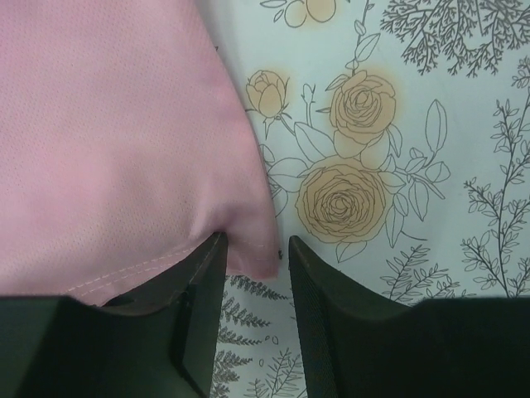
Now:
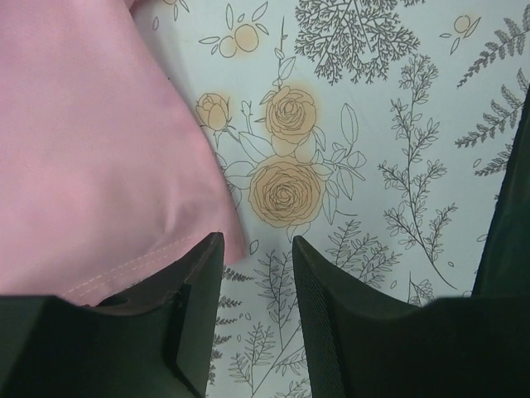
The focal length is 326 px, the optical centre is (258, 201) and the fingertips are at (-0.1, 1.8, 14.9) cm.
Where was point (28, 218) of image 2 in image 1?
[30, 204]
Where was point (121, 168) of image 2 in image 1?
[146, 155]
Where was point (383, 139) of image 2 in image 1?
[477, 150]
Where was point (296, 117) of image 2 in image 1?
[370, 111]
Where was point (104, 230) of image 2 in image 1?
[117, 226]
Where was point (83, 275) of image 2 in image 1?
[87, 274]
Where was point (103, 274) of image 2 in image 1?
[111, 274]
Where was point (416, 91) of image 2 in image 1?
out of view
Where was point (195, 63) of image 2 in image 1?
[252, 31]
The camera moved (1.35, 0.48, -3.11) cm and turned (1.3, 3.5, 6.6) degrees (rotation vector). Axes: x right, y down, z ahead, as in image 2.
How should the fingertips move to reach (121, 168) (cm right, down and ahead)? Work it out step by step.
Match in image 1: (146, 155)
Lens distortion: small
Without the rotation = (146, 155) rotated by (-1.3, -3.5, -6.6) degrees = (119, 176)
Parallax in y = 176 - 168 = 8 px, too small to triangulate
Depth by eye ≈ 17.5 cm
Right of the camera = (x - centre x) * depth / focal length = (121 - 258) * 17.5 / 326 = -7.4 cm
Down from the camera = (y - centre y) * depth / focal length = (168 - 201) * 17.5 / 326 = -1.8 cm
From the fingertips = (right, down, depth) - fingertips = (-7.4, -1.8, 17.5) - (-0.1, 1.8, 14.9) = (-7.3, -3.6, 2.6) cm
If I closed now, would that point be between the fingertips? no
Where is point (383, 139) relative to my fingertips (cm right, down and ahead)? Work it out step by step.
Match in image 1: (477, 150)
Lens distortion: small
Without the rotation = (477, 150) rotated by (-1.3, -3.5, -6.6) degrees = (442, 137)
Parallax in x = 442 - 383 = 59 px
Pixels from centre = 442 - 258 = 184 px
Depth = (focal length * move right - pixels from centre * move ahead) / parallax = (326 * 1.35 - 184 * (-3.11)) / 59 = (440.1 - (-572.24)) / 59 = 1012.34 / 59 = 17.2 cm
Right of the camera = (x - centre x) * depth / focal length = (383 - 258) * 17.2 / 326 = 6.6 cm
Down from the camera = (y - centre y) * depth / focal length = (139 - 201) * 17.2 / 326 = -3.3 cm
From the fingertips = (right, down, depth) - fingertips = (6.6, -3.3, 17.2) - (-0.1, 1.8, 14.9) = (6.7, -5.1, 2.3) cm
If I closed now, would that point be between the fingertips? no
